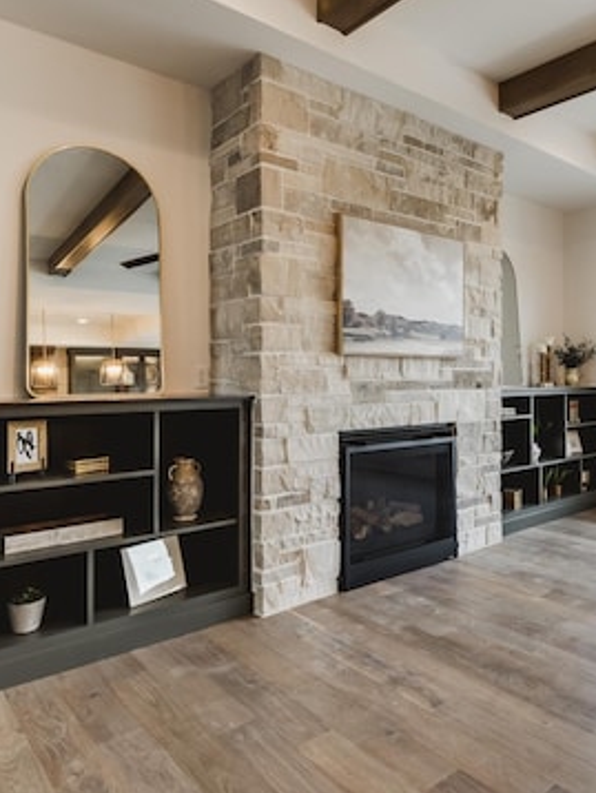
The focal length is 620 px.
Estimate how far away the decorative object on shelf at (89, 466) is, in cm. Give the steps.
Endpoints: (68, 468), (110, 463)
Real size ≈ 19.5 cm
Size in the image = √((110 − 68)² + (468 − 463)²) = 42 px
Depth = focal length × real size / size in the image = 620 × 19.5 / 42 = 287.9 cm
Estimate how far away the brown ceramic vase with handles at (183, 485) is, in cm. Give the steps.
Endpoints: (183, 456), (187, 523)
Real size ≈ 33.9 cm
Size in the image = √((187 − 183)² + (523 − 456)²) = 67 px
Depth = focal length × real size / size in the image = 620 × 33.9 / 67 = 313.7 cm
